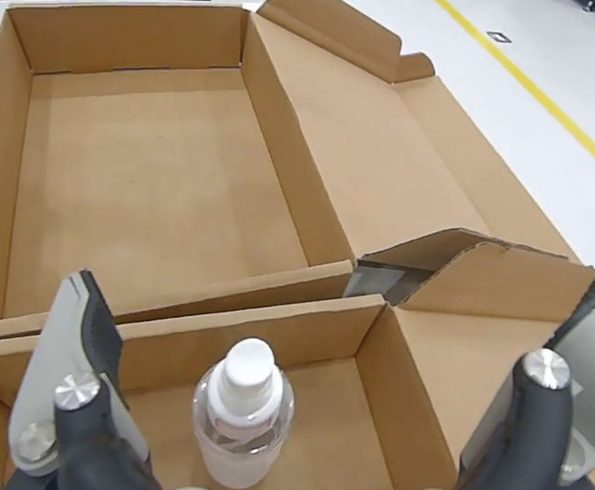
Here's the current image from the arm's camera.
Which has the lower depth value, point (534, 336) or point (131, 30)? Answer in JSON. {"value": "point (534, 336)"}
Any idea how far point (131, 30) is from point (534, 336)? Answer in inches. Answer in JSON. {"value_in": 17.4}
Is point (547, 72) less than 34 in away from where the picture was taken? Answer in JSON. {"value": false}
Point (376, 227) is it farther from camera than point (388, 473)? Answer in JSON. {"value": true}
